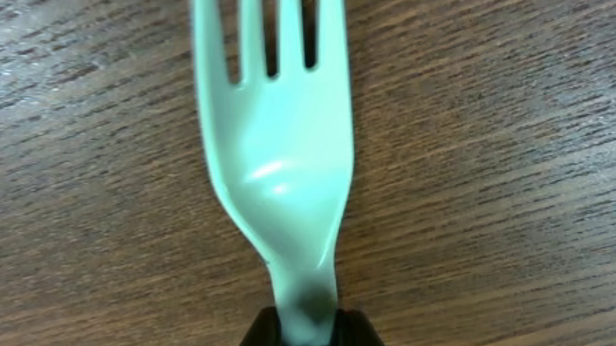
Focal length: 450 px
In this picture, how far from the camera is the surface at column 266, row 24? 2.9 inches.
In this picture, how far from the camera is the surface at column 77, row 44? 3.0 inches.
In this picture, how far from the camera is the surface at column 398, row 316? 4.1 inches.
